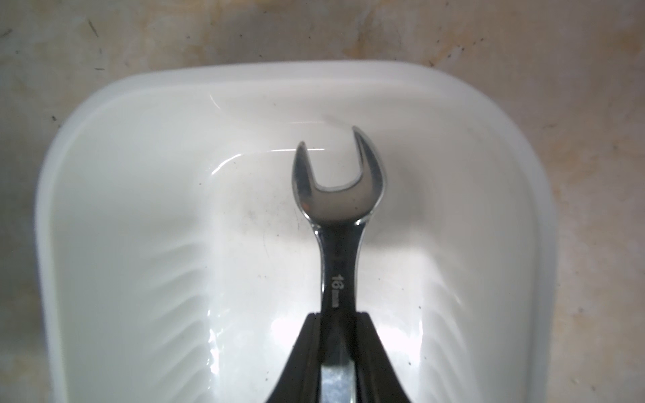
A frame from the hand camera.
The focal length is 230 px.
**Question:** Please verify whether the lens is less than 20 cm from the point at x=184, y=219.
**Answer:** yes

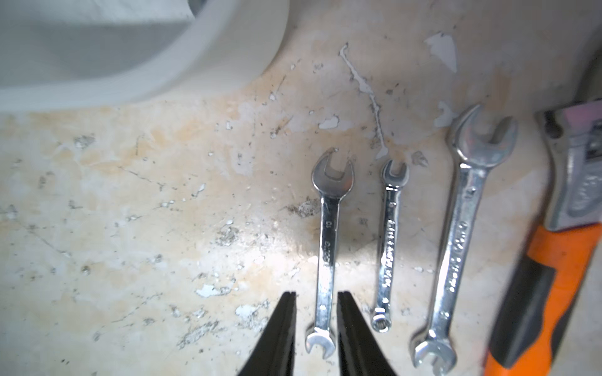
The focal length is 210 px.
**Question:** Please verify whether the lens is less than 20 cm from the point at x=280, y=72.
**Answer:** yes

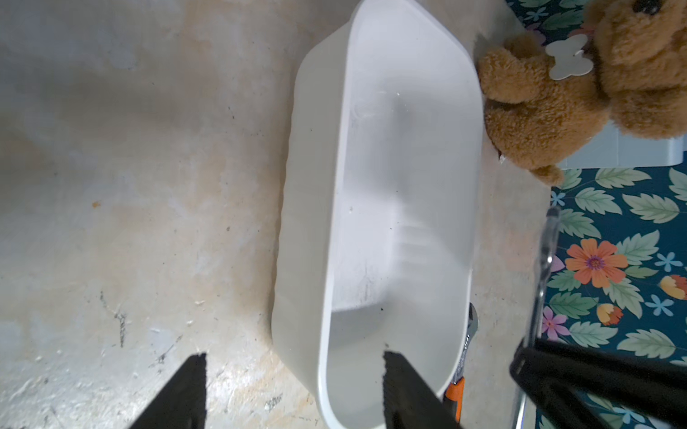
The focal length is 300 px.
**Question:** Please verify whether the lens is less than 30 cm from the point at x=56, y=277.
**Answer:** yes

